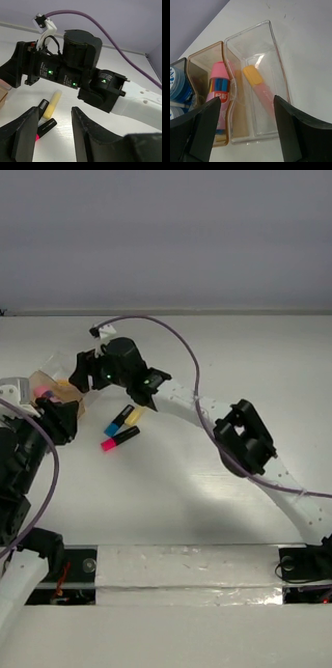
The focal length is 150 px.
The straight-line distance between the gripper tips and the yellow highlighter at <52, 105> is 31 cm.
